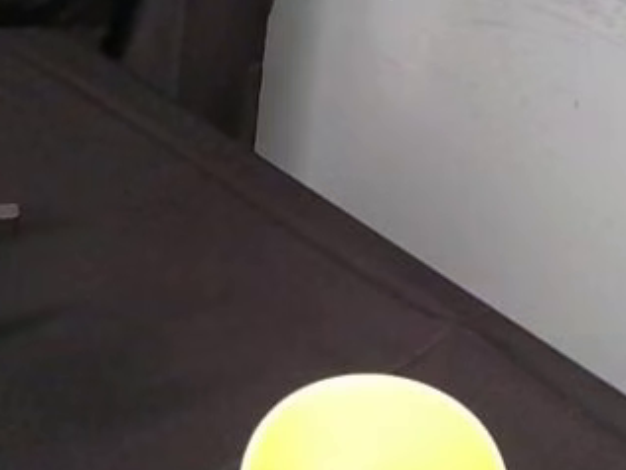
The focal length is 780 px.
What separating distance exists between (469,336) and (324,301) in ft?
0.298

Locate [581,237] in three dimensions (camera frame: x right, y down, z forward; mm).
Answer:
(254, 3, 732)

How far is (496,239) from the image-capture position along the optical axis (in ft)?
2.665

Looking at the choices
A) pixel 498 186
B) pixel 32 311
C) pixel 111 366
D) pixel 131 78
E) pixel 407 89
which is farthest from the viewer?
pixel 407 89

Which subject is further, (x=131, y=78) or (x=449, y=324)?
(x=131, y=78)

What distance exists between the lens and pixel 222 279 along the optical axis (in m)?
0.488

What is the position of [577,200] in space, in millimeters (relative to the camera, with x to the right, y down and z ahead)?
(247, -32, 726)

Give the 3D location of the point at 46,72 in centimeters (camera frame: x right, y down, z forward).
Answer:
(-24.4, -14.9, 72.3)

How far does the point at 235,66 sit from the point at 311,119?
0.168 m

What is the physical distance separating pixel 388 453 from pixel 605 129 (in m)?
0.583

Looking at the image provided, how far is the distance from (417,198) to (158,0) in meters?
0.359

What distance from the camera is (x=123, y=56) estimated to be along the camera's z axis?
0.888 meters

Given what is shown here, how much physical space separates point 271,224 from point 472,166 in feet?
1.088

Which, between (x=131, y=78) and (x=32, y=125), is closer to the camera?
(x=32, y=125)

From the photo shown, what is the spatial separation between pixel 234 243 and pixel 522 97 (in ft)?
1.185

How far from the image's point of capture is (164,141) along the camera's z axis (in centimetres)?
63.6

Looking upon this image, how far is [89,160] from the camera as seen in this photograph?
595 mm

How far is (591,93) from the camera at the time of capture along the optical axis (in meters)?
0.690

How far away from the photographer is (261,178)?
606 millimetres

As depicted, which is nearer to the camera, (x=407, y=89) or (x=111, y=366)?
(x=111, y=366)

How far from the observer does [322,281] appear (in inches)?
19.67

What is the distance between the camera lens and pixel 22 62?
73.2 centimetres

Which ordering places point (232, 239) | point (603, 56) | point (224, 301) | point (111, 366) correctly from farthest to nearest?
point (603, 56)
point (232, 239)
point (224, 301)
point (111, 366)
